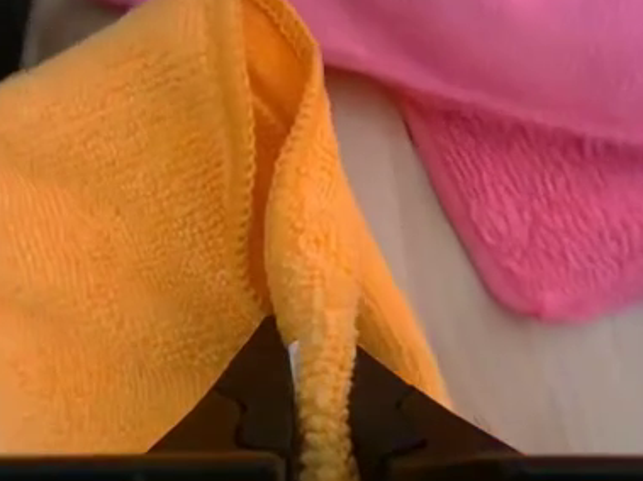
**Farther one, the spot at (447, 241) or the spot at (350, 322)? Reply in plain English.**
The spot at (447, 241) is the more distant one.

**What is the direct line distance between the spot at (224, 349) and the spot at (121, 361)? Answer in cm. Reply in plain English.**
About 2.3 centimetres.

**distance from the spot at (257, 143) to the spot at (447, 241)? Answer in cm. Reply in plain English.**
~5.3 centimetres

**What distance separates the spot at (202, 9) from the camera? Answer in cm. Reply in plain English.**
Estimated at 10.3 centimetres.

**Could you tell me how far apart the spot at (202, 9) and the spot at (163, 326) really are? Answer in cm. Reply in plain English.**
My estimate is 6.5 centimetres.

